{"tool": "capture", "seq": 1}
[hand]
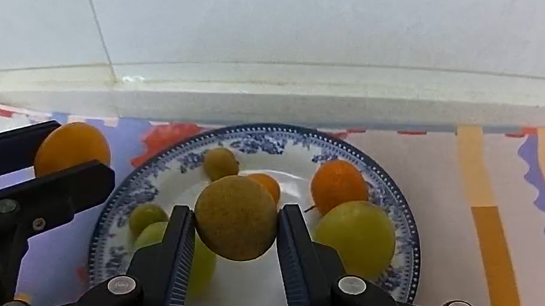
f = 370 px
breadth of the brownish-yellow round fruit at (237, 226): 26 mm
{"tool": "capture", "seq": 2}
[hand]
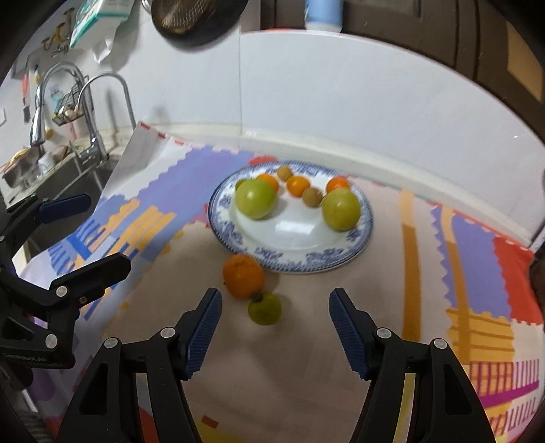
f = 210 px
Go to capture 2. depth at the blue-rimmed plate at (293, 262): 212 mm
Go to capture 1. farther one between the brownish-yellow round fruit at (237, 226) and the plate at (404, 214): the plate
